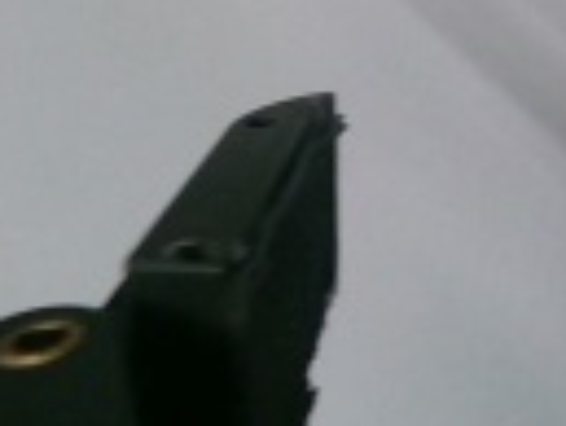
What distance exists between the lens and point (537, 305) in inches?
8.04

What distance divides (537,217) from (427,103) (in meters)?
0.041

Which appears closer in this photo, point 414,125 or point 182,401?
point 182,401

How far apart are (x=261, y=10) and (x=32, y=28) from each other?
0.073 metres

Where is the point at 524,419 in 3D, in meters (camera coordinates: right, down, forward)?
(0.050, 0.043, 0.199)

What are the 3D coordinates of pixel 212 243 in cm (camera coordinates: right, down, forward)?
(-0.5, 0.2, 7.7)

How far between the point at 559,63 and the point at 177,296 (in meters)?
0.167

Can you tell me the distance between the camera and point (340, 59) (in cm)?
24.5

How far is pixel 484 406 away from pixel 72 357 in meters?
0.147

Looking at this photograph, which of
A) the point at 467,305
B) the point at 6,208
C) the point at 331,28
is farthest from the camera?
the point at 6,208

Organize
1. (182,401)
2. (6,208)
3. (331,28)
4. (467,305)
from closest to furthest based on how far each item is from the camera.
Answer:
1. (182,401)
2. (467,305)
3. (331,28)
4. (6,208)

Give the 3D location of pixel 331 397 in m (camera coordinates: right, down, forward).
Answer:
(0.012, 0.040, 0.219)

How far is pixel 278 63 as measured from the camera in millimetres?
252

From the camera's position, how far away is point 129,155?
26.3cm

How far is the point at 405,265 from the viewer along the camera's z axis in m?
0.220

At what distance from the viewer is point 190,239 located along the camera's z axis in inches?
3.06

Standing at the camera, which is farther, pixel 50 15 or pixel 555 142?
pixel 50 15

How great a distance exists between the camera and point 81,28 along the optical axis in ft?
0.934

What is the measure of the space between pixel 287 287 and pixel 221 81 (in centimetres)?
18.1

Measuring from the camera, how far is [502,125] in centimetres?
22.0

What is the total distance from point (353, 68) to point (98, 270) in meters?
0.081

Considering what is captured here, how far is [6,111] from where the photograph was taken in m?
0.285

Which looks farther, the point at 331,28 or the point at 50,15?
the point at 50,15
